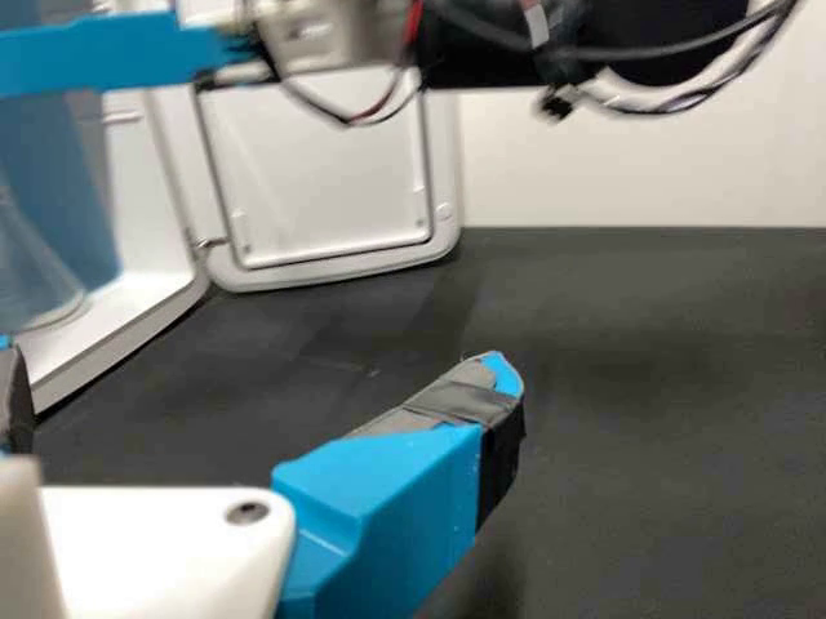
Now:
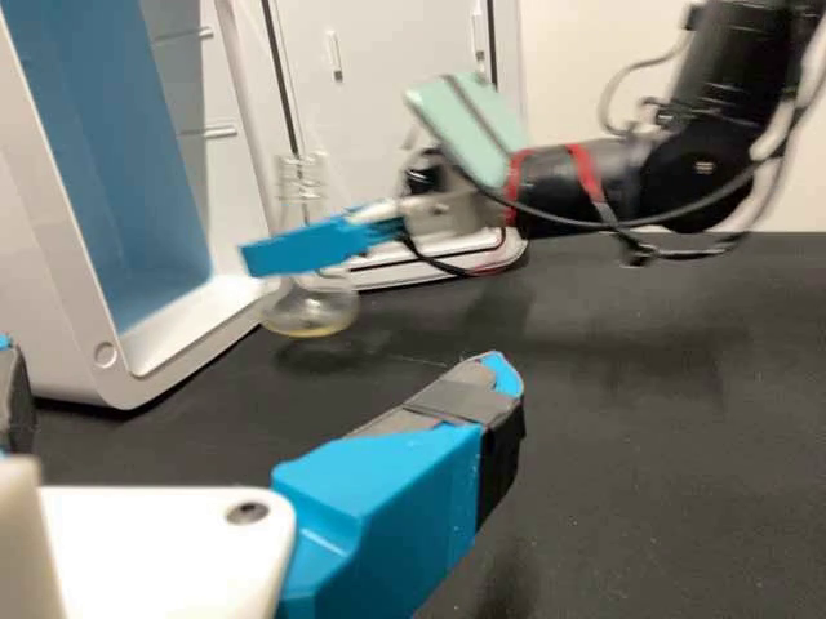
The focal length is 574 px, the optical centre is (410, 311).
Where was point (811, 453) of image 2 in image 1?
[721, 460]
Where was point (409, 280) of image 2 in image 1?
[338, 276]
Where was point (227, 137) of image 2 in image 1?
[129, 122]
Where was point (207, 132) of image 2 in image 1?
[106, 117]
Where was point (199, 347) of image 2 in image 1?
[98, 353]
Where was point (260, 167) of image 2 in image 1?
[167, 154]
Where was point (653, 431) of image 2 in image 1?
[569, 439]
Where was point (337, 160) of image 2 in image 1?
[254, 148]
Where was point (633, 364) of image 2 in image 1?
[554, 365]
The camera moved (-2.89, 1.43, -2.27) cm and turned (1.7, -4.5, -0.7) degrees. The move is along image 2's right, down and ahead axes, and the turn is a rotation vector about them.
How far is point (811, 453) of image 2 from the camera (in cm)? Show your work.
Match in image 1: (721, 460)
Lens distortion: too large to triangulate
Estimated depth ≈ 32.7 cm
